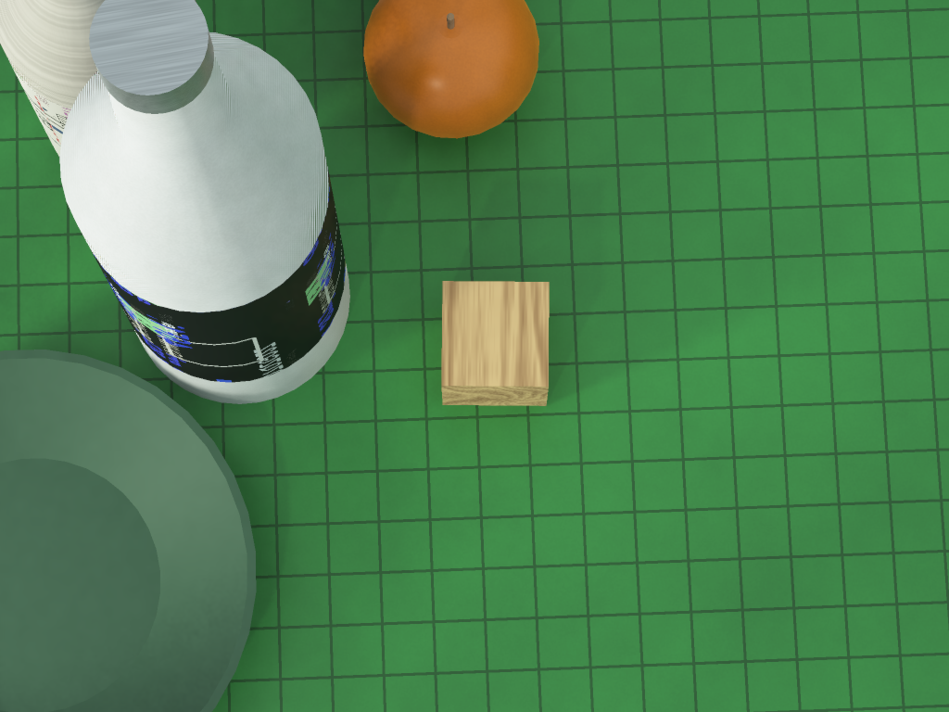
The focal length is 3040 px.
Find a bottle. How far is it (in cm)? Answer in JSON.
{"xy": [207, 202], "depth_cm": 84.0}
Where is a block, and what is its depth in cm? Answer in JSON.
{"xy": [495, 343], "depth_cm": 102.0}
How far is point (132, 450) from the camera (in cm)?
103.9
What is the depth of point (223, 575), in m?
1.023
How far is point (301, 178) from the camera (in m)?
0.866
